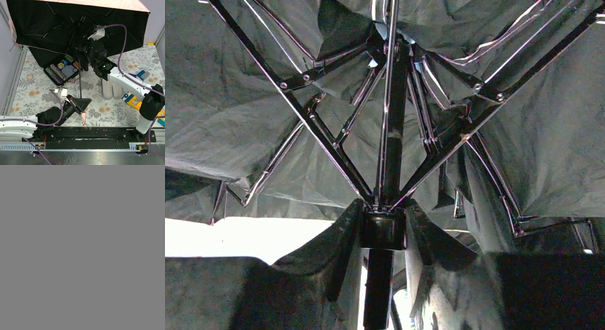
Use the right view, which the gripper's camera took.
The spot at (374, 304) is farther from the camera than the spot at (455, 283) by 6.7 cm.
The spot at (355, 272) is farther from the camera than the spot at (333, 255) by 2.6 cm.
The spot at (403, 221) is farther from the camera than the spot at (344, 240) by 3.4 cm.
